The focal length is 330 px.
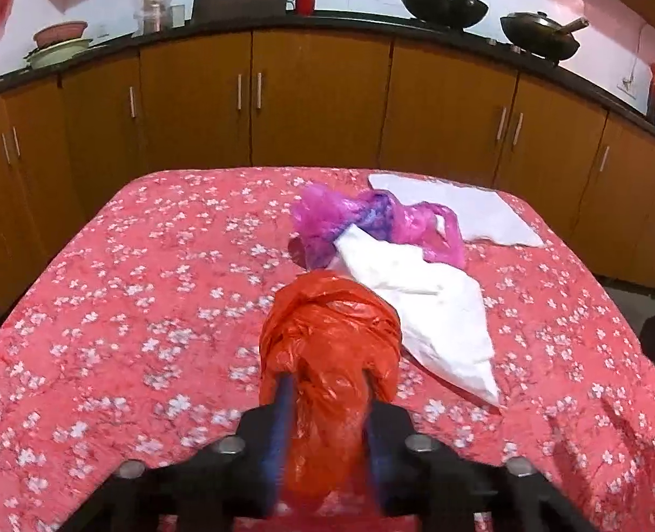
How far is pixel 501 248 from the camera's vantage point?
11.55 inches

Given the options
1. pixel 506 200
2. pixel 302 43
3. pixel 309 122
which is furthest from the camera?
pixel 309 122

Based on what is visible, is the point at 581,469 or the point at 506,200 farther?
the point at 506,200

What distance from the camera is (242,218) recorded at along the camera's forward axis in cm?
29.8

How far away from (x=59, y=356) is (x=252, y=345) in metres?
0.132

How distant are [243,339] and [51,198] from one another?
48.31 inches

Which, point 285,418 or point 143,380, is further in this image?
point 143,380

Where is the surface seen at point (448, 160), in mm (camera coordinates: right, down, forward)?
(360, -322, 919)

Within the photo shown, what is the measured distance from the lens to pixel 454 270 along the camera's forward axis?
230 mm

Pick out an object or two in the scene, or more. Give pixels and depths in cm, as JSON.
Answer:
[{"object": "folded white cloth", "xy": [468, 206], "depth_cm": 34.6}, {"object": "white bag", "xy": [430, 303], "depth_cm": 19.0}, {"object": "red floral table", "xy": [112, 325], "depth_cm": 18.2}, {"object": "crumpled orange plastic bag", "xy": [330, 346], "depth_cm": 11.4}]

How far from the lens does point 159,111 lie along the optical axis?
0.869m

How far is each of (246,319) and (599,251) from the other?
56.14 inches

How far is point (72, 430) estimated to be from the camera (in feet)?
0.388

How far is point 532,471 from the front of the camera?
2.24 inches

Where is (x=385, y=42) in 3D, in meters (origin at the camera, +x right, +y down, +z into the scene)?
(0.153, -0.605, 0.739)

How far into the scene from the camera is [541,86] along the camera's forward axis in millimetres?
733

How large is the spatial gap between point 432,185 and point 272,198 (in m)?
0.184

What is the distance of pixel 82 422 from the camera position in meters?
0.124
